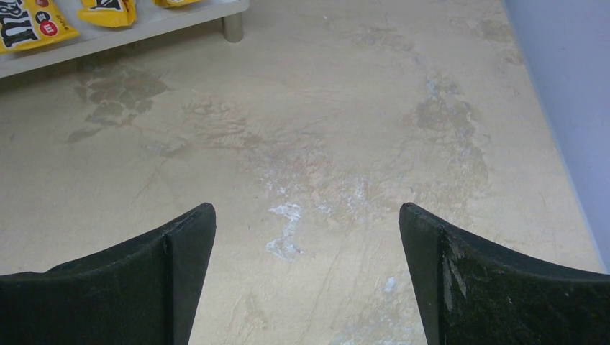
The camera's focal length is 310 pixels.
Laterally, the shelf leg at (231, 27) lies away from the gripper tips by 9.4cm left.
Looking down the gripper's axis, the fingertips are behind the shelf leg at (231, 27) by 29.7cm.
